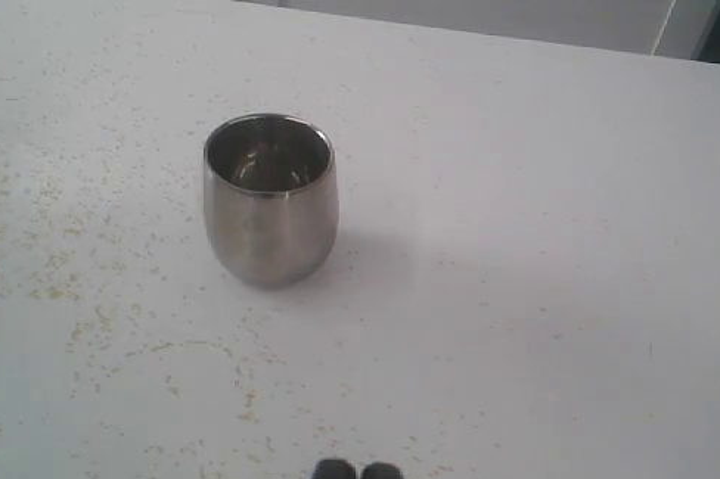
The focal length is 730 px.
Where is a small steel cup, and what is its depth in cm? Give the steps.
Pixel: (269, 180)
Opposite edges: (271, 114), (271, 286)
Size in the image = 286 − 114 = 172 px
Actual size ≈ 9.3 cm
Depth = focal length × actual size / size in the image = 730 × 9.3 / 172 = 39.5 cm
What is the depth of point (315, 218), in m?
0.380
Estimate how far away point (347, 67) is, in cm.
56.4
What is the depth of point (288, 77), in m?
0.550
